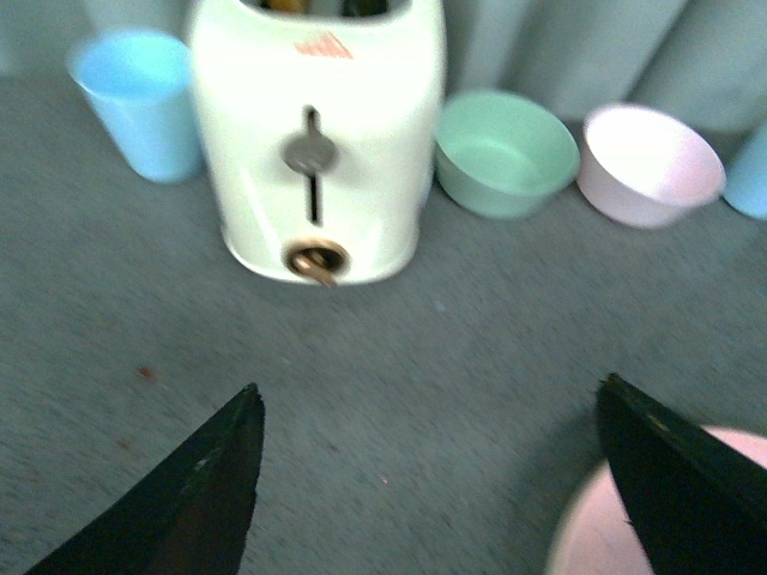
### gap between jaw tips and the pink plate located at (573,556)? Reply in plain English.
0.207 m, roughly.

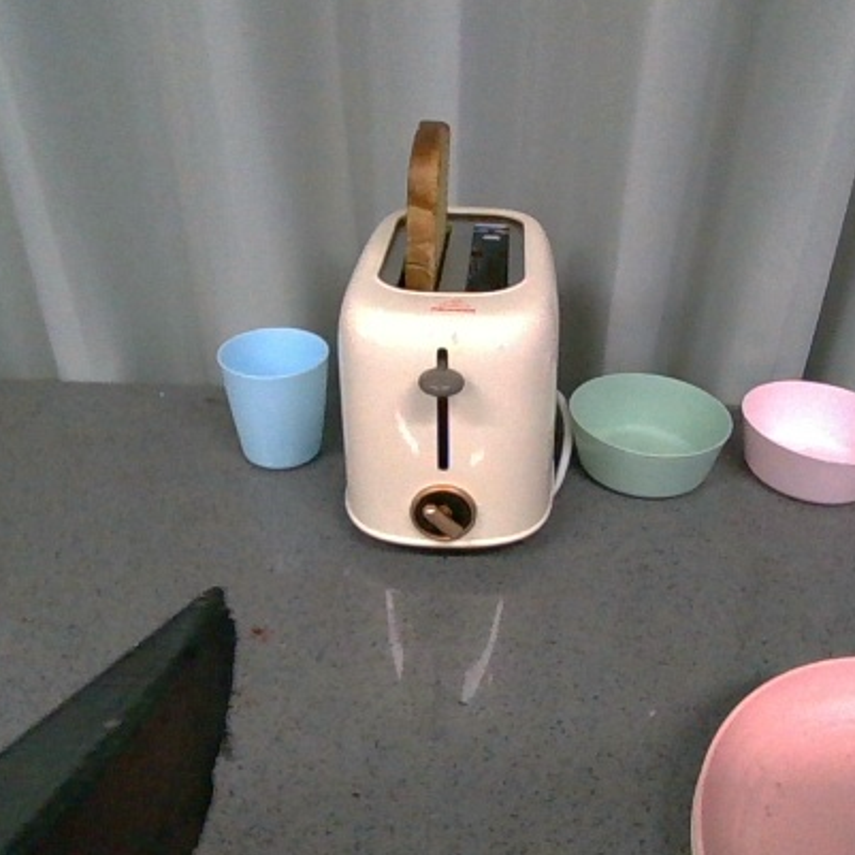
### gap between jaw tips and the pink plate located at (817,832)? Reply in plain English.
0.347 m, roughly.

